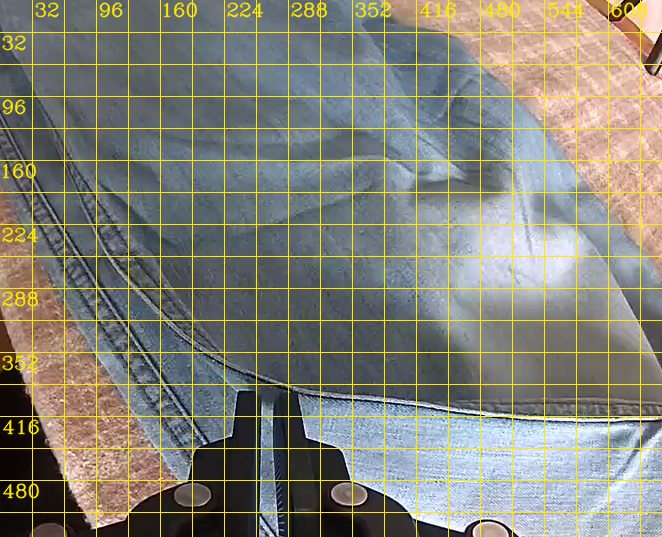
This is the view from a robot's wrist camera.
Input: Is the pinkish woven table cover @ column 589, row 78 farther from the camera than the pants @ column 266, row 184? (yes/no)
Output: yes
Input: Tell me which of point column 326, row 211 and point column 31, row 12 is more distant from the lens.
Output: point column 31, row 12
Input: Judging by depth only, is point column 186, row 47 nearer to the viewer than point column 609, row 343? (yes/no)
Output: no
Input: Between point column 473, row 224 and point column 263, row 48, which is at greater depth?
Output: point column 263, row 48
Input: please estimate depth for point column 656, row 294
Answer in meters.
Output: 0.198 m
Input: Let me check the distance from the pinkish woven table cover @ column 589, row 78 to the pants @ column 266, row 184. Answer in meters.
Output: 0.282 m
